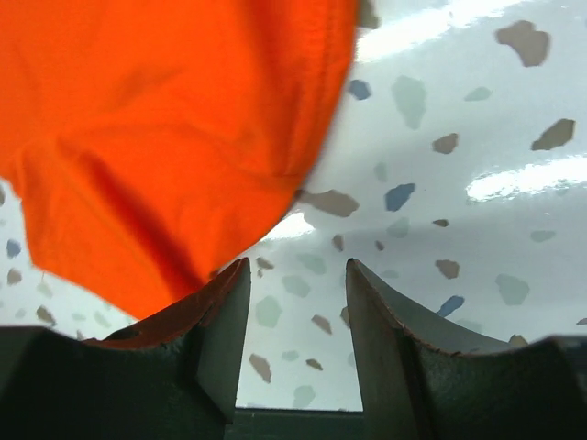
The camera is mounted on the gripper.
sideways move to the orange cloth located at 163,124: 0.068 meters to the left
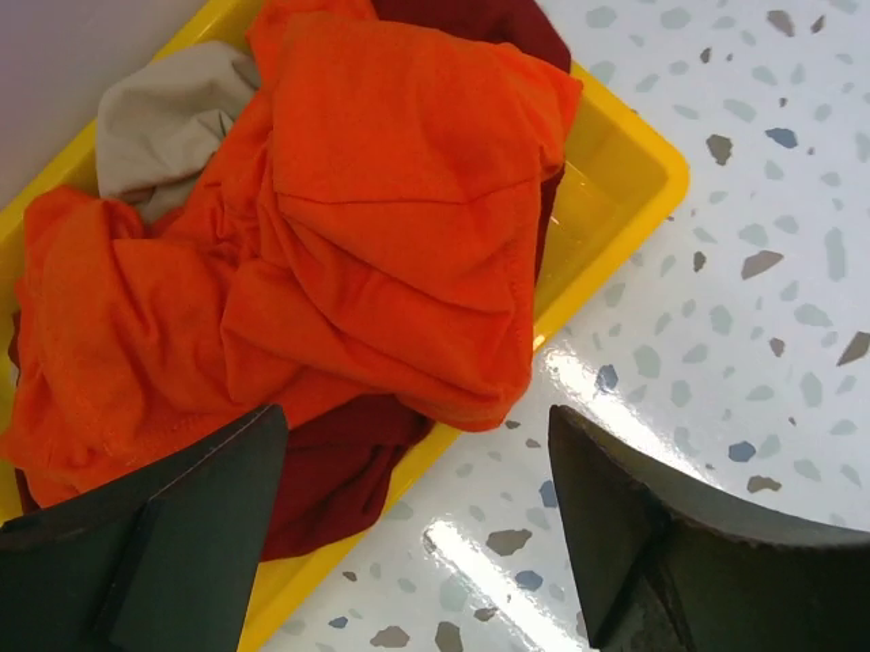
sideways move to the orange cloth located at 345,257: 0.030 meters to the left
